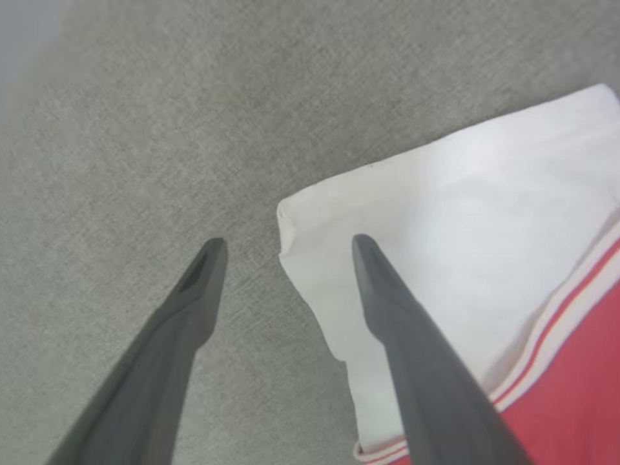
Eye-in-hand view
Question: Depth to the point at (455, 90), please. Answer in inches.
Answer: Maybe 4.8 in.

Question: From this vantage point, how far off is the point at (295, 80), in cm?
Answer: The camera is 12.8 cm from the point at (295, 80).

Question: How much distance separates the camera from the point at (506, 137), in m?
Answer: Its depth is about 0.119 m.

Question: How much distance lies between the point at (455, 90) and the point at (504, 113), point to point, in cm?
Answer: Approximately 2.1 cm.

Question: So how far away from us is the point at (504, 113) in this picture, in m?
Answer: It's 0.121 m away.

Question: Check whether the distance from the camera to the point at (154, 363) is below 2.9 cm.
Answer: No.

